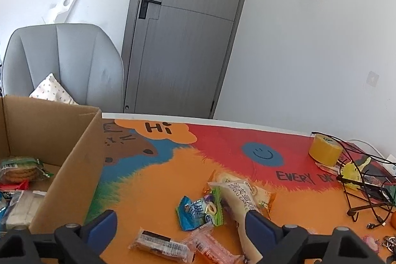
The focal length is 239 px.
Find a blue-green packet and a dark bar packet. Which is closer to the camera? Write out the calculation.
Blue-green packet: pixel (201, 209), depth ≈ 26.7 cm
Dark bar packet: pixel (160, 247), depth ≈ 22.2 cm
Depths: 22.2 < 26.7
Closer: dark bar packet
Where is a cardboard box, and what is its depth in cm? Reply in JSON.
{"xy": [83, 147], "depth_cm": 20.3}
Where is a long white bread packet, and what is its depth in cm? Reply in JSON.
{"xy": [237, 199], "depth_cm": 26.5}
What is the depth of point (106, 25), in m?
1.50
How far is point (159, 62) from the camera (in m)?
1.76
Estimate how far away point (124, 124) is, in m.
0.45
